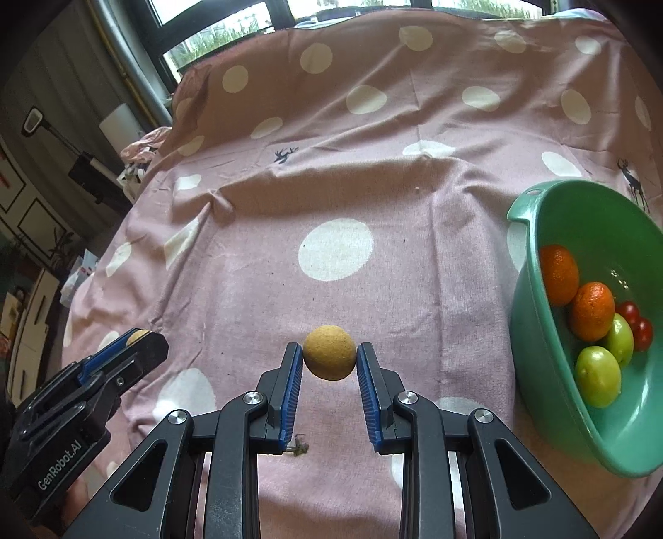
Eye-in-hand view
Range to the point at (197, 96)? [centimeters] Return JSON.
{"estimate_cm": 41.4}

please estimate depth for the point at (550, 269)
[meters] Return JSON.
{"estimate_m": 0.125}

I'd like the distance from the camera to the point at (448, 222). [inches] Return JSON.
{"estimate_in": 7.1}

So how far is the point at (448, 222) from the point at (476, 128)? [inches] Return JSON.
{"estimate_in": 9.3}

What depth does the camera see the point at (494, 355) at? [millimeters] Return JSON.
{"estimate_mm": 116}

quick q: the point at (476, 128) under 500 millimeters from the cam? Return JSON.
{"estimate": true}

